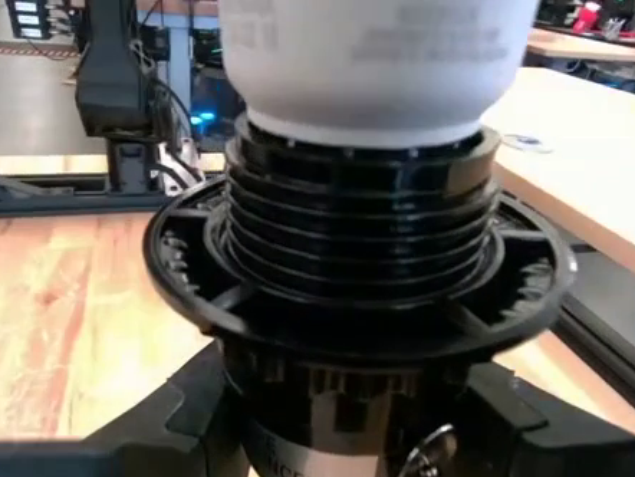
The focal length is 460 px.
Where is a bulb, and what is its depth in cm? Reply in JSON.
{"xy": [361, 72], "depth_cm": 5.5}
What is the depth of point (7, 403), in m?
0.30
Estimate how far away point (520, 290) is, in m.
0.07
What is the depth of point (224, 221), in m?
0.08
